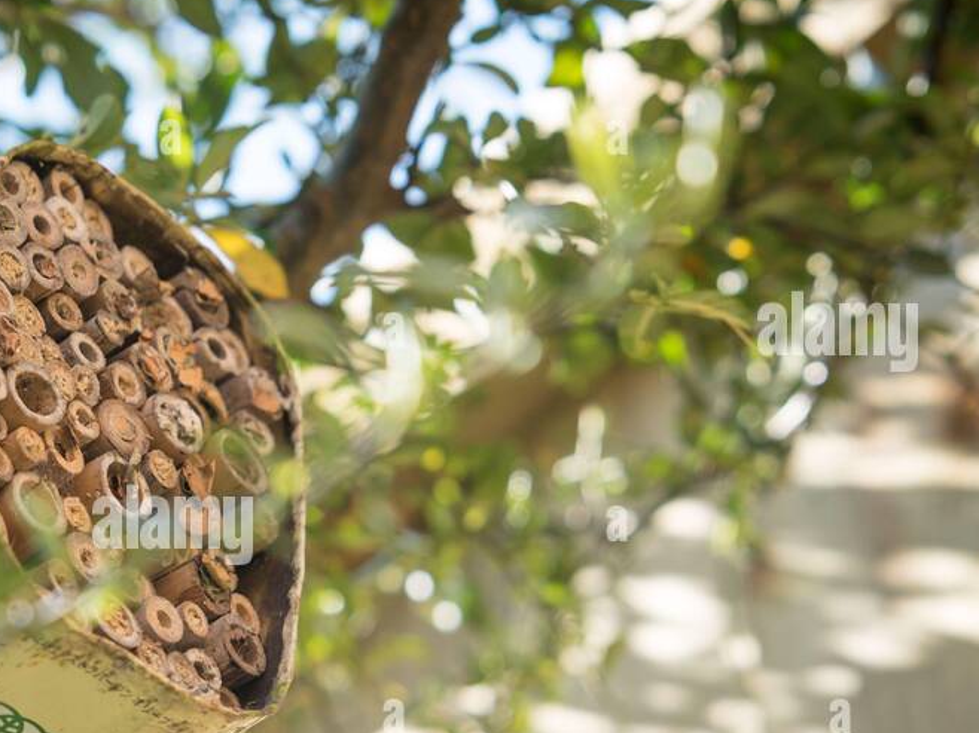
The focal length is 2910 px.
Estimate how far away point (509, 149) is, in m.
0.94
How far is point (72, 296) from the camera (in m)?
0.72
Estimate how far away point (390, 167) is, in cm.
93.5
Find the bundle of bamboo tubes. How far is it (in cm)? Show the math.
Location: (127, 422)
Opposite edges: (30, 164), (223, 705)
Span in the image = sqrt((223 - 30)^2 + (705 - 164)^2) = 574 px
Real span: about 14.1 cm
Distance = focal length * real span / span in the image = 2910 * 14.1 / 574 = 71.5 cm
